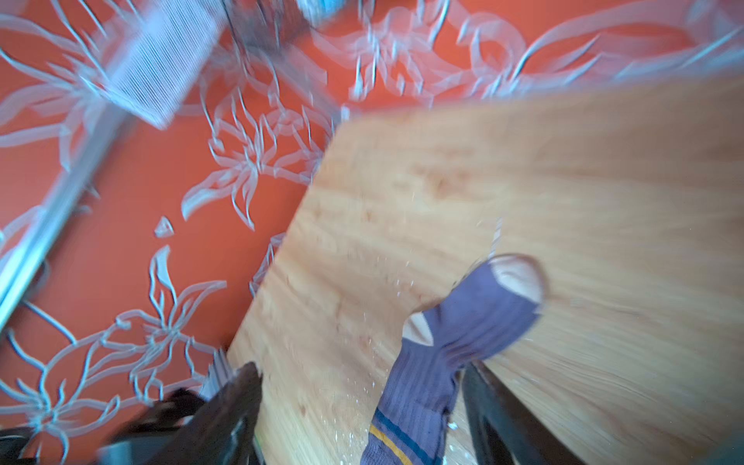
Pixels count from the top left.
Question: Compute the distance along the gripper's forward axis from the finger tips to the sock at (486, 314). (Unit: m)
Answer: Approximately 0.177m.

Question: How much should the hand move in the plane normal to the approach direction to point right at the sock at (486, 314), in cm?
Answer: 15.5cm right, 14.8cm down.

